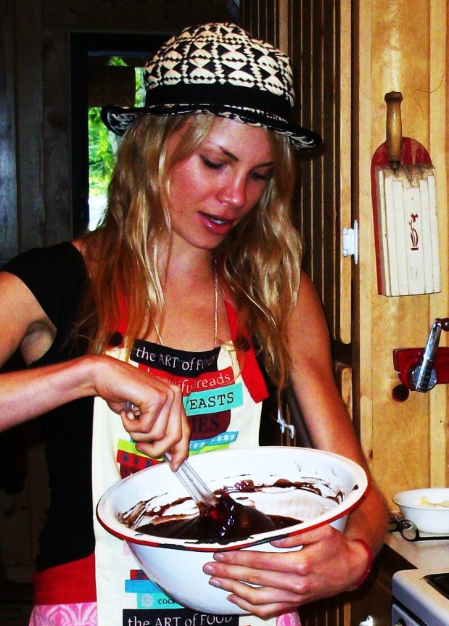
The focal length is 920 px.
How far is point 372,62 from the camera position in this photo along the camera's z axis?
6.07 ft

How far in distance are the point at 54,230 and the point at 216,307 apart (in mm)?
2604

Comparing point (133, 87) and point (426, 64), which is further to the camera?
point (133, 87)

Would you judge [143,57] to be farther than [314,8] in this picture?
Yes

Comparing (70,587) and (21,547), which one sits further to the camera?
(21,547)

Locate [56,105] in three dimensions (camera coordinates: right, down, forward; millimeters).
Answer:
(-717, -887, 3951)

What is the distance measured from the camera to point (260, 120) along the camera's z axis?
1350 mm

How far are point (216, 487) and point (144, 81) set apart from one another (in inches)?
26.3

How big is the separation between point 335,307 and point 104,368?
93 cm

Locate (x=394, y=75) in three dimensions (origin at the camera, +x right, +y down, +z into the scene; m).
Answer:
(0.34, -0.48, 1.86)

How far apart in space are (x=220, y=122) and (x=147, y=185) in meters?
0.16

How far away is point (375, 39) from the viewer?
185cm

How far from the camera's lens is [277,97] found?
139 cm

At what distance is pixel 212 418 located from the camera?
1.39 meters

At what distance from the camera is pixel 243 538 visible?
1.01 m

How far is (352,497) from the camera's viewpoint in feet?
3.57

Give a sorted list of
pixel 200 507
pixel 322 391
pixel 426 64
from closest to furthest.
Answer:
1. pixel 200 507
2. pixel 322 391
3. pixel 426 64

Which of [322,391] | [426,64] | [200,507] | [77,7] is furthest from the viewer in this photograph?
[77,7]

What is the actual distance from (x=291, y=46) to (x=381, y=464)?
109cm

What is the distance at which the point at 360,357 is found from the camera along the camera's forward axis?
1.87 metres

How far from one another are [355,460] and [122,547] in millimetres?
385

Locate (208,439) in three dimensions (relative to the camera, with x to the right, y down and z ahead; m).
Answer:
(-0.02, 0.19, 1.39)

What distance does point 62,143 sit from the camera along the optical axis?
3955 millimetres
